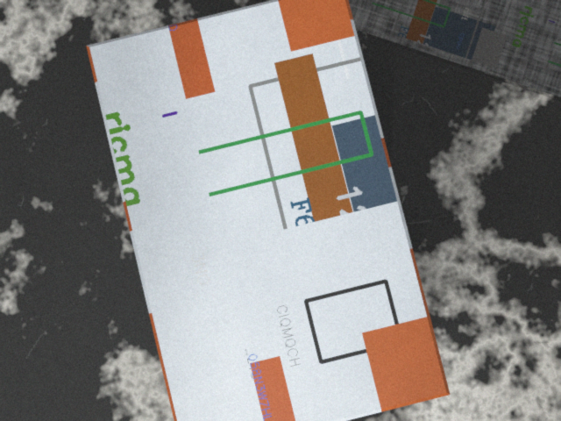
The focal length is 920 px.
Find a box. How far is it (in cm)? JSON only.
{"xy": [266, 217], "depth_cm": 21.1}
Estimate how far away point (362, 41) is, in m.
0.36
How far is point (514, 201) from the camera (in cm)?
36.0
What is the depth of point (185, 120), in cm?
21.3
